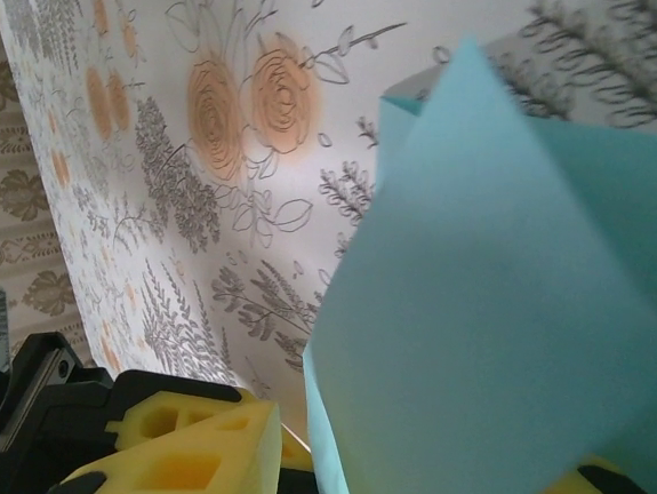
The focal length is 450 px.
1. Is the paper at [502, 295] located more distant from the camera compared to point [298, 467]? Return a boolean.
False
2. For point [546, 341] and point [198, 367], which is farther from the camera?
Point [198, 367]
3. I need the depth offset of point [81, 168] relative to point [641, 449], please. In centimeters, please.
27.8cm
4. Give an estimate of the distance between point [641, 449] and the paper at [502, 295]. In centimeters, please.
2.9cm
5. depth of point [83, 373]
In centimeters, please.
16.6cm
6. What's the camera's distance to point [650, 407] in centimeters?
6.0cm
